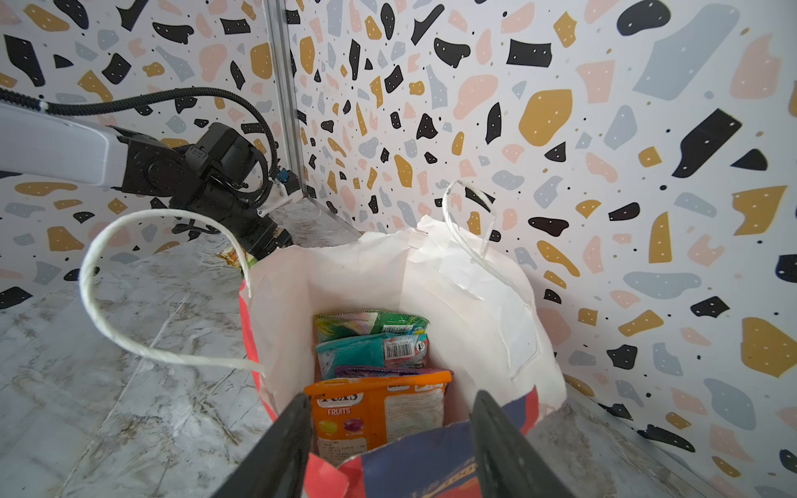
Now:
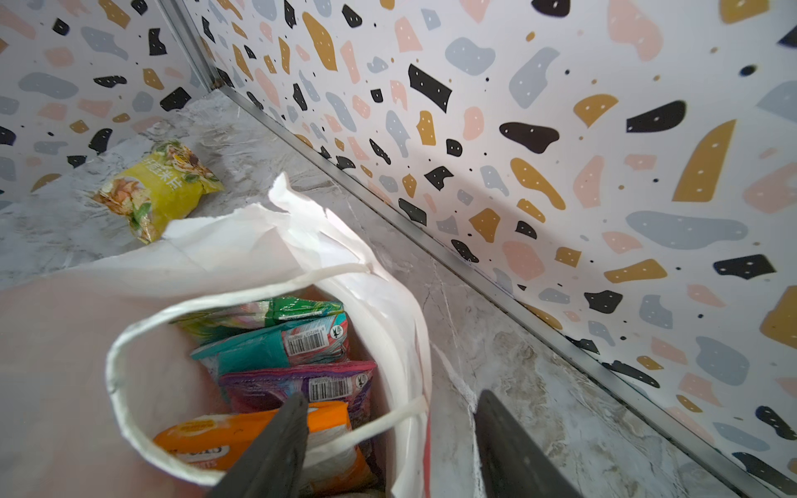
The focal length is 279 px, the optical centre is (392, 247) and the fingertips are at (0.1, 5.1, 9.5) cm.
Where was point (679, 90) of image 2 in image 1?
[632, 197]
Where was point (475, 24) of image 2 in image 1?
[511, 163]
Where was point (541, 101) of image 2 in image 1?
[555, 204]
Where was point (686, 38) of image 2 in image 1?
[628, 173]
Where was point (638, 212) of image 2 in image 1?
[630, 273]
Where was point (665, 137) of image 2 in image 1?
[632, 222]
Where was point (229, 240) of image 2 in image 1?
[383, 252]
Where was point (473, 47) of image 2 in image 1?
[510, 175]
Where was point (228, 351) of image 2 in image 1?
[343, 348]
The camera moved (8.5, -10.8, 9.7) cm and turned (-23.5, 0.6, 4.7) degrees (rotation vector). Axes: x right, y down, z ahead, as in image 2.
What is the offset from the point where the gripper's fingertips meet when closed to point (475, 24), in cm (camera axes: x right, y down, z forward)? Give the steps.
Same point in image 1: (511, 163)
Lens distortion: small
Corrected for the turn = (511, 163) rotated by (23.5, -0.6, -4.7) degrees = (524, -2)
Shift in x = 524 - 475 = 49 px
Pixels from centre = 524 - 392 = 132 px
Depth = (focal length * move right - pixels from centre * move ahead) / shift = (279 * 8.5 - 132 * 9.7) / 49 = (2371.5 - 1280.4) / 49 = 1091.1 / 49 = 22.3 cm
Right of the camera ≈ 6.6 cm
Down from the camera ≈ -16.7 cm
Offset = (right, down, depth) - fingertips = (6.6, -16.7, 22.3) - (0.1, 5.1, 9.5) = (6.5, -21.8, 12.8) cm
Would the fingertips close on that exact spot? no
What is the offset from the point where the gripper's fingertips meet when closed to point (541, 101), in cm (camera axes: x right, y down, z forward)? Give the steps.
Same point in image 1: (555, 204)
Lens distortion: small, but non-square pixels can throw off triangulation
Estimated depth ≈ 22.6 cm
Right of the camera ≈ 12.1 cm
Down from the camera ≈ -11.0 cm
Offset = (right, down, depth) - fingertips = (12.1, -11.0, 22.6) - (0.1, 5.1, 9.5) = (12.0, -16.1, 13.1) cm
Would the fingertips close on that exact spot? no
